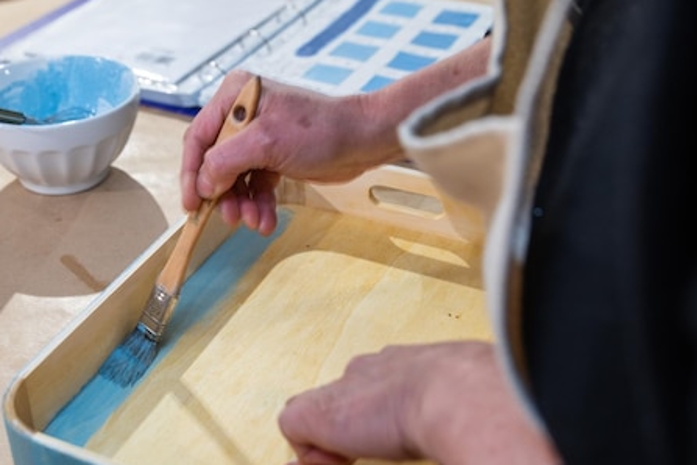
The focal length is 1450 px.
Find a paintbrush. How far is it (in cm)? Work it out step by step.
Position in the image: (175, 267)
Edge pixels: (122, 386), (259, 80)
Span in pixels = sqrt((259 - 122)^2 + (386 - 80)^2) = 335 px
Actual span: about 21.7 cm
Distance = focal length * actual span / span in pixels = 1450 * 21.7 / 335 = 93.9 cm
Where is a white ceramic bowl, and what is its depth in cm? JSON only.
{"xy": [63, 139], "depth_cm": 104.8}
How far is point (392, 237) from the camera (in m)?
1.03
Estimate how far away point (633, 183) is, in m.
0.68
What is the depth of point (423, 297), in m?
0.97
